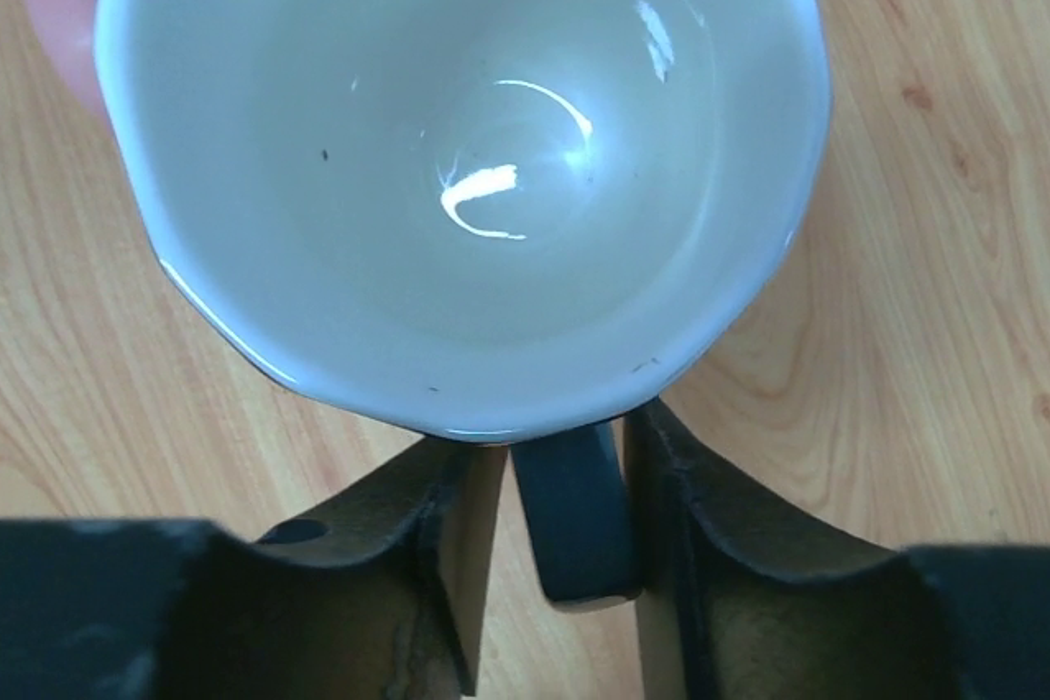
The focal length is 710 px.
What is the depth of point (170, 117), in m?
0.086
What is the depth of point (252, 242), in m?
0.091
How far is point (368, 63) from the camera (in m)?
0.102
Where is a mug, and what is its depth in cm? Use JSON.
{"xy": [469, 115], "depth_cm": 11.0}
